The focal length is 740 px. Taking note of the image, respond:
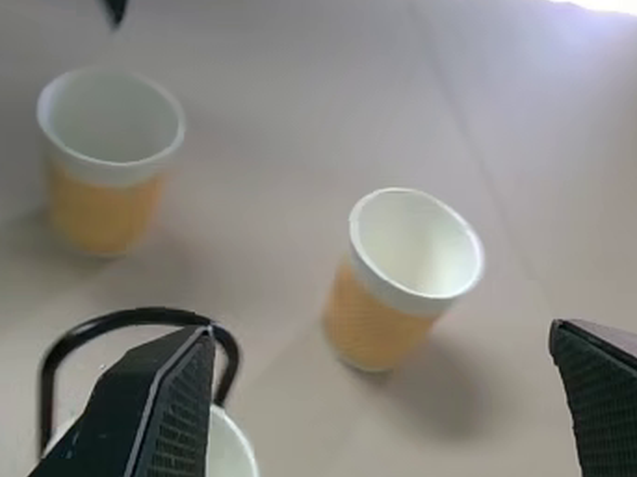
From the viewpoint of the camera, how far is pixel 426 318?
0.38 metres

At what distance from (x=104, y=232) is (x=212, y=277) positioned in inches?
2.72

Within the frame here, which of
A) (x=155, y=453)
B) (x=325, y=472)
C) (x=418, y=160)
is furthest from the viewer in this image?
(x=418, y=160)

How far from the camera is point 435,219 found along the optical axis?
0.41 m

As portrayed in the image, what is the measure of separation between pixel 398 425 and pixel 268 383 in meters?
0.08

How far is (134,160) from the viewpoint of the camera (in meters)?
0.41

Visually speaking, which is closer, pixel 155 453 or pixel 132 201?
pixel 155 453

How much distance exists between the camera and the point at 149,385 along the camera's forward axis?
78 millimetres

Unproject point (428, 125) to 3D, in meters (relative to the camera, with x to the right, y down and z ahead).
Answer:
(0.091, -0.094, 0.609)

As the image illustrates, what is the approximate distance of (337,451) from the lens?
38.1 cm

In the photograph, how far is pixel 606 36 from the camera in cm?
84.4

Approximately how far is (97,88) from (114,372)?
0.34 metres

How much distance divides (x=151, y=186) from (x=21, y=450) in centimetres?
14.3

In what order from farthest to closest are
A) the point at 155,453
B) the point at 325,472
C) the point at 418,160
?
the point at 418,160, the point at 325,472, the point at 155,453

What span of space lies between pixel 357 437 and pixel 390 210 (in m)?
0.12

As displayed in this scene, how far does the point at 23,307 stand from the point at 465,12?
566mm

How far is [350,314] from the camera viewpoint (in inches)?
15.82

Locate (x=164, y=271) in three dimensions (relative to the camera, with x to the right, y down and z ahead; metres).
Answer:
(-0.090, 0.020, 0.424)

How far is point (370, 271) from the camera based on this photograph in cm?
37.0

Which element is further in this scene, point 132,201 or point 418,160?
point 418,160

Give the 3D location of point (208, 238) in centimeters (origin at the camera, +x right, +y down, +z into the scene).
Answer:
(-6.8, 0.0, 45.1)

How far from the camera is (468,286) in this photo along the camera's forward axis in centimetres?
37.4
